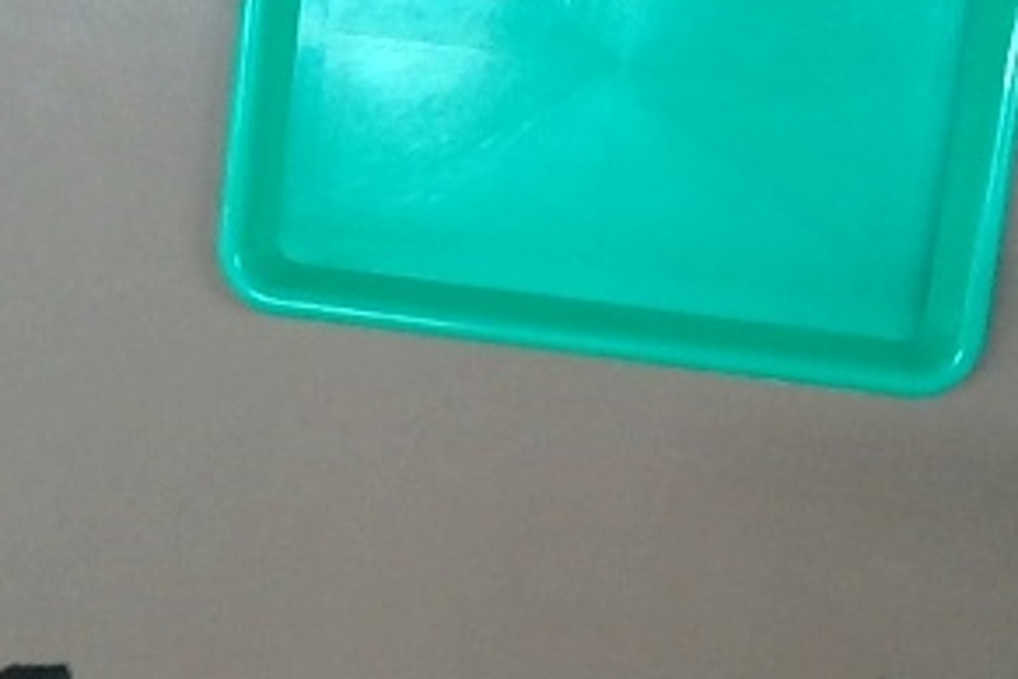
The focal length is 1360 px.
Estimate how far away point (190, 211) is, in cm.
62.0
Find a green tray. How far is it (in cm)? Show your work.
Pixel: (638, 64)
Opposite edges: (244, 10), (1015, 107)
Span in pixels = sqrt((1015 - 244)^2 + (107 - 10)^2) = 777 px
Actual span ≈ 33.4 cm
Distance = focal length * actual span / span in pixels = 1360 * 33.4 / 777 = 58.5 cm
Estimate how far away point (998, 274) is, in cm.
60.8
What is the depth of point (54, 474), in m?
0.639
